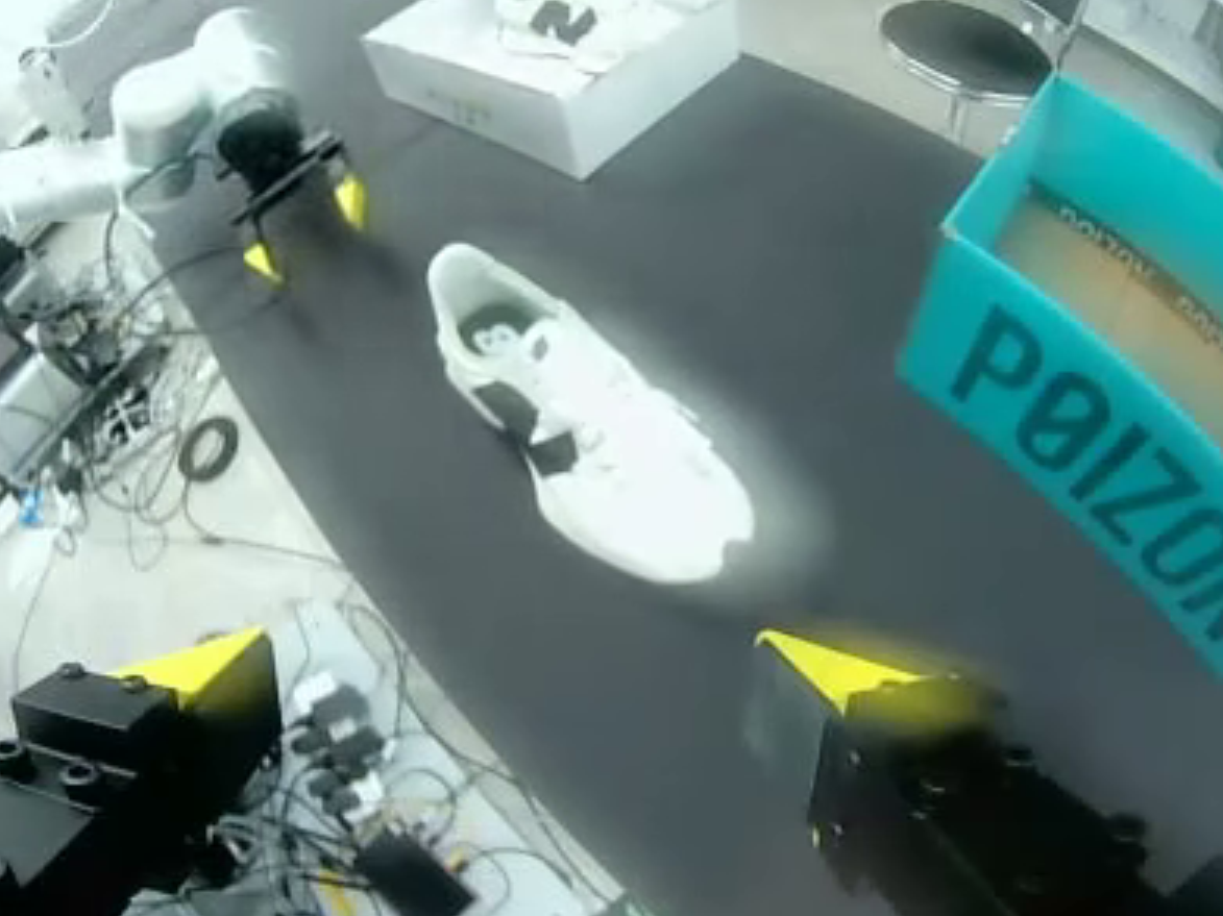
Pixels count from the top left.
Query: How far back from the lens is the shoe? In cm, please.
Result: about 40.7 centimeters
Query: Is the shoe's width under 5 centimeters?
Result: nope
